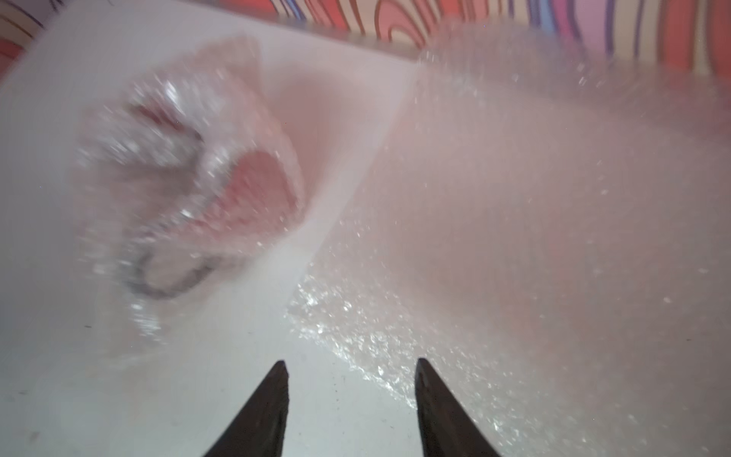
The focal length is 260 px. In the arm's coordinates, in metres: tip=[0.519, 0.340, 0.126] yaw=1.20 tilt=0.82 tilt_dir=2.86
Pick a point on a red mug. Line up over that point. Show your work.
Red mug: at (257, 185)
Where the gripper would land: (369, 352)
Error right in the picture ≈ -0.066 m
Error up in the picture ≈ 0.093 m
Picture right, in the arm's axes = (cos(yaw), sin(yaw)) = (cos(1.20), sin(1.20)) = (0.362, 0.932)
Picture up, in the arm's axes = (-sin(yaw), cos(yaw)) = (-0.932, 0.362)
Move = error right · picture right + error up · picture up = -0.066 · (0.362, 0.932) + 0.093 · (-0.932, 0.362) = (-0.111, -0.028) m
Target = tip + move = (0.519, 0.340) + (-0.111, -0.028) = (0.408, 0.312) m
Length of the move = √((-0.111)² + (-0.028)²) = 0.114 m
Already lined up (within 0.02 m)? 0.114 ≥ 0.02, so no
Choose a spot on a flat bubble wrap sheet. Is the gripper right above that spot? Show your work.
Flat bubble wrap sheet: at (533, 218)
Where the gripper would land: (369, 352)
Error right in the picture ≈ 0.132 m
Error up in the picture ≈ 0.093 m
Picture right, in the arm's axes = (cos(yaw), sin(yaw)) = (cos(1.20), sin(1.20)) = (0.362, 0.932)
Picture up, in the arm's axes = (-sin(yaw), cos(yaw)) = (-0.932, 0.362)
Move = error right · picture right + error up · picture up = 0.132 · (0.362, 0.932) + 0.093 · (-0.932, 0.362) = (-0.039, 0.157) m
Target = tip + move = (0.519, 0.340) + (-0.039, 0.157) = (0.480, 0.497) m
Length of the move = √((-0.039)² + 0.157²) = 0.162 m
Lined up (within 0.02 m)? 0.162 ≥ 0.02, so no
